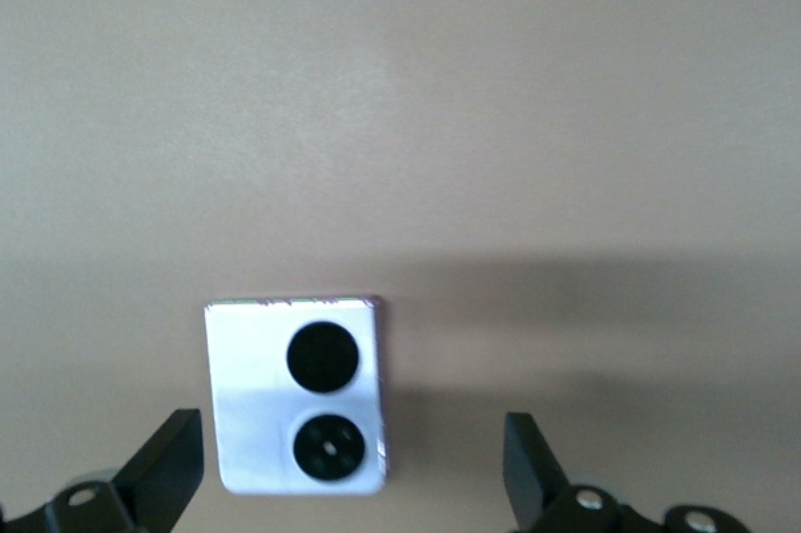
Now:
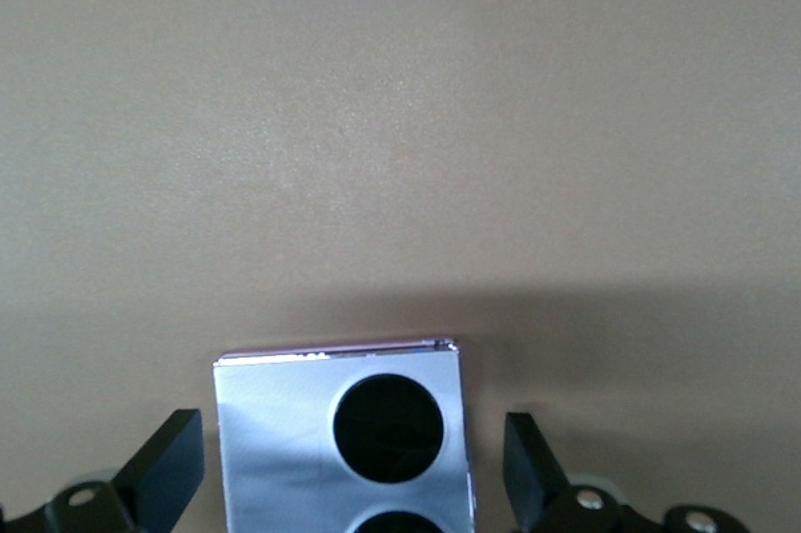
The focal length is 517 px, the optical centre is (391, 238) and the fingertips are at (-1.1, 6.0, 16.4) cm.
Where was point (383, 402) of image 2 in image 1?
[321, 339]
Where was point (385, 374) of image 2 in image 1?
[321, 321]
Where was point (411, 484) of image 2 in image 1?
[339, 397]
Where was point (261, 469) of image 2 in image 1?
[237, 384]
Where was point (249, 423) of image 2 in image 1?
[229, 351]
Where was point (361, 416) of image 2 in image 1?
[304, 347]
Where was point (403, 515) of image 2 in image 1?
[332, 416]
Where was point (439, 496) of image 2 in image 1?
[358, 406]
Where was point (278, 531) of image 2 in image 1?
[248, 426]
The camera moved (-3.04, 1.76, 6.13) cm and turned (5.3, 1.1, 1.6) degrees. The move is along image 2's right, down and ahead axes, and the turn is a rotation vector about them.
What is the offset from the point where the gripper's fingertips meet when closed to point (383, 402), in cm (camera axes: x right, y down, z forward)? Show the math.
Match in image 1: (321, 339)
Lens distortion: small
Corrected for the turn = (321, 339) rotated by (-5.3, -1.1, -1.6) degrees = (313, 392)
Shift in x = 313 − 383 = -70 px
Pixels from centre = 313 − 391 = -78 px
Depth = (focal length × move right − pixels from centre × move ahead) ÷ shift = (517 × (-3.04) − (-78) × 6.13) ÷ (-70) = (-1571.68 − (-478.14)) ÷ (-70) = -1093.54 ÷ (-70) = 15.6 cm
Right of the camera = (x − centre x) × depth ÷ focal length = (383 − 391) × 15.6 ÷ 517 = -0.2 cm
Down from the camera = (y − centre y) × depth ÷ focal length = (402 − 238) × 15.6 ÷ 517 = 4.9 cm
Offset = (right, down, depth) − fingertips = (-0.2, 4.9, 15.6) − (-1.1, 6.0, 16.4) = (0.9, -1.1, -0.8) cm
Is that point where the fingertips would close? maybe
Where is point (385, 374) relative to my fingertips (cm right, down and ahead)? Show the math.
Match in image 1: (321, 321)
Lens distortion: small
Corrected for the turn = (321, 321) rotated by (-5.3, -1.1, -1.6) degrees = (312, 373)
Shift in x = 312 − 385 = -73 px
Pixels from centre = 312 − 391 = -79 px
Depth = (focal length × move right − pixels from centre × move ahead) ÷ shift = (517 × (-3.04) − (-79) × 6.13) ÷ (-73) = (-1571.68 − (-484.27)) ÷ (-73) = -1087.41 ÷ (-73) = 14.9 cm
Right of the camera = (x − centre x) × depth ÷ focal length = (385 − 391) × 14.9 ÷ 517 = -0.2 cm
Down from the camera = (y − centre y) × depth ÷ focal length = (374 − 238) × 14.9 ÷ 517 = 3.9 cm
Offset = (right, down, depth) − fingertips = (-0.2, 3.9, 14.9) − (-1.1, 6.0, 16.4) = (0.9, -2.1, -1.5) cm
Is that point where the fingertips would close? no
